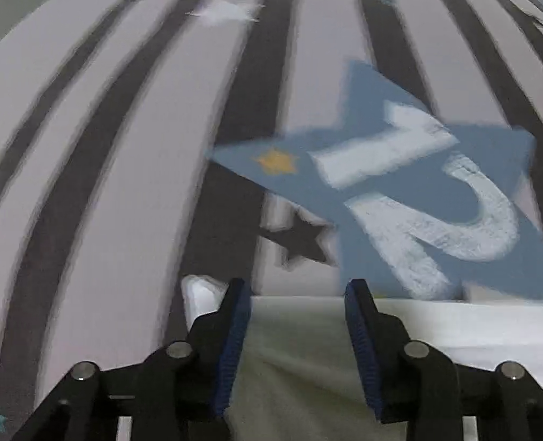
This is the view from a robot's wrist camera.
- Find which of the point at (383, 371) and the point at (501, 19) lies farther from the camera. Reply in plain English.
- Checking the point at (383, 371) against the point at (501, 19), the farther from the camera turns out to be the point at (501, 19).
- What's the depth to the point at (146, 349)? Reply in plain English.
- Seen from the camera, the point at (146, 349) lies at a depth of 15.9cm.
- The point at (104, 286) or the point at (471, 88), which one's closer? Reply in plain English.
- Checking the point at (471, 88) against the point at (104, 286), the one with less depth is the point at (104, 286).
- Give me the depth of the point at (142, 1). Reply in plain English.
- The camera's distance to the point at (142, 1) comes out to 40.2cm.
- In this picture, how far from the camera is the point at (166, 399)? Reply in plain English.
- The camera is separated from the point at (166, 399) by 6.5cm.
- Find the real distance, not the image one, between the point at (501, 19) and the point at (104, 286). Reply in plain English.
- The segment joining the point at (501, 19) and the point at (104, 286) has a length of 55.3cm.
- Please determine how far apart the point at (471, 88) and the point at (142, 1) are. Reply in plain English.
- The vector from the point at (471, 88) to the point at (142, 1) has a length of 47.4cm.
